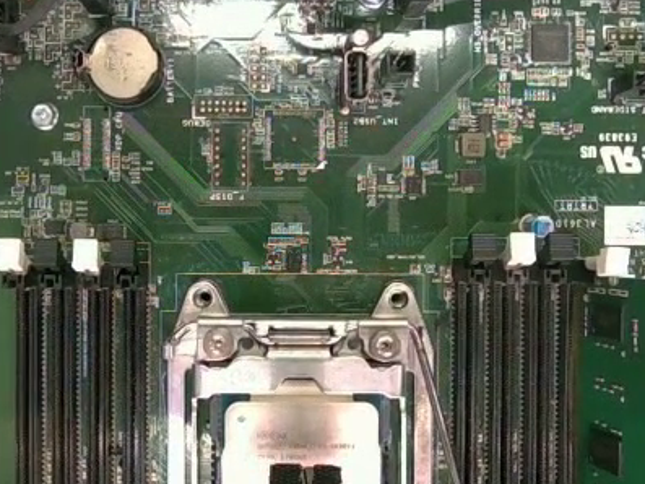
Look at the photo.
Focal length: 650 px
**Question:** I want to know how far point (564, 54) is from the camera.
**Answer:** 7.5 inches.

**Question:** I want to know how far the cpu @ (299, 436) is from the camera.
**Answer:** 7.0 inches.

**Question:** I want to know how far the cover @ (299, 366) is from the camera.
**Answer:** 7.0 inches.

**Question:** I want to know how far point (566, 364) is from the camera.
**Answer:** 7.4 inches.

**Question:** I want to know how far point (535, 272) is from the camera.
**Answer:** 7.2 inches.

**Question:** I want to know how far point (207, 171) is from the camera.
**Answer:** 7.2 inches.

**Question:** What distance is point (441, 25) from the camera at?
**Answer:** 7.5 inches.

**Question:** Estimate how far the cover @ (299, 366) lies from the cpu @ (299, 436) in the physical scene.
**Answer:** 0.7 inches.

